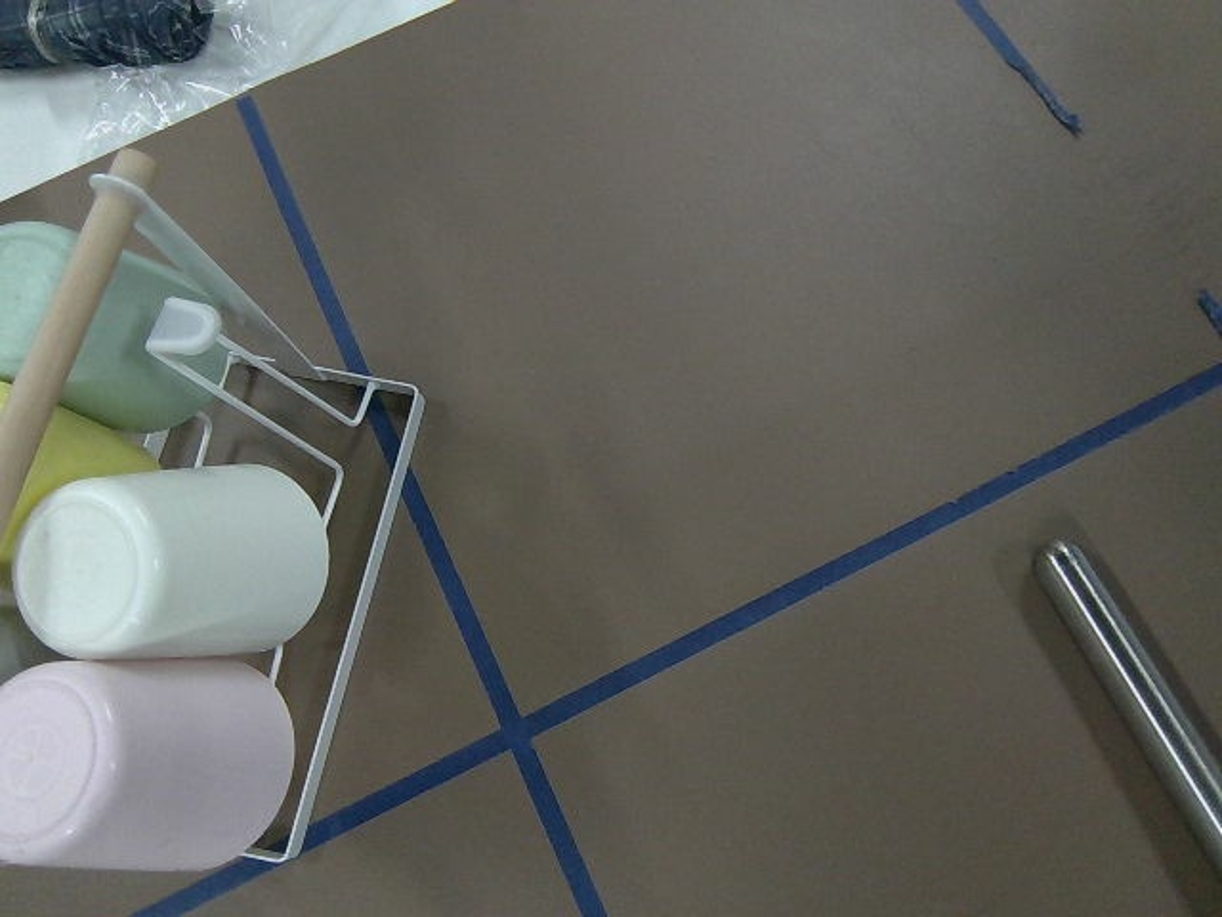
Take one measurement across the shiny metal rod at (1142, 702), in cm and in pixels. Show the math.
True size ≈ 2.2 cm
Opposite edges: (1123, 715), (1169, 687)
Apparent size = √((1169 − 1123)² + (715 − 687)²) = 54 px
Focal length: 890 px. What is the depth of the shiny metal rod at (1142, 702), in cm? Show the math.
Depth = focal length × true size ÷ apparent size = 890 × 2.2 ÷ 54 = 36.3 cm
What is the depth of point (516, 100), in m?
0.50
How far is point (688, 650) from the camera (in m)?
0.41
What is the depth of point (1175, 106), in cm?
47.3
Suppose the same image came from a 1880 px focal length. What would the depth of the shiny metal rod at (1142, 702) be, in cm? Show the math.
Depth = focal length × true size ÷ apparent size = 1880 × 2.2 ÷ 54 = 76.6 cm
